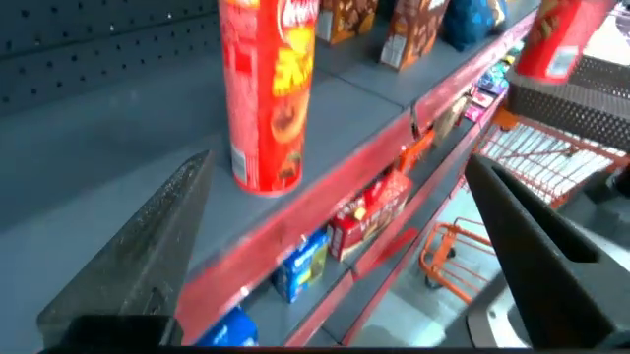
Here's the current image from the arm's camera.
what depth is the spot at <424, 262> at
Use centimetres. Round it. Estimated at 140 cm.
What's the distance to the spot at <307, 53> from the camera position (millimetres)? About 217 mm from the camera.
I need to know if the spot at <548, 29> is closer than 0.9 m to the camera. yes
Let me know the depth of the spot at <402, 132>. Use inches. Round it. Its depth is about 17 in.
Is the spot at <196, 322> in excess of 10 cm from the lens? yes
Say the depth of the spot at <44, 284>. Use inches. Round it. Maybe 8 in.
